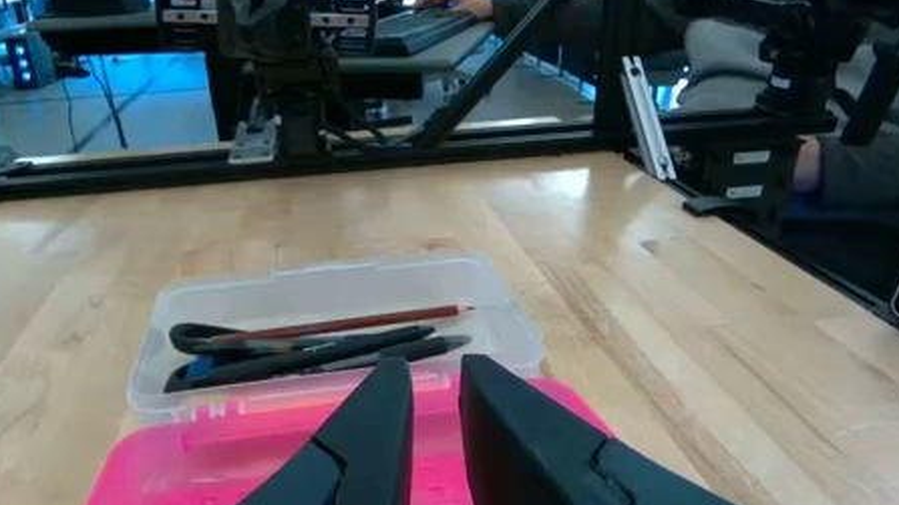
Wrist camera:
Measured only along the gripper's pointing direction, how far away from the fingertips is the brown pencil? Round it. Say it as you would aloud. Answer: Twelve inches.
If you want to line up with the brown pencil, is it a left or a right move? Answer: Right.
What's the lateral misalignment of the black pen at (254, 369) relative to the jaws? Round it. Say it as you would aloud. Answer: Three inches left.
How much reach is still needed along the approach axis to get level with the black pen at (254, 369)? Round it. Say it as you would aloud. Answer: Nine inches.
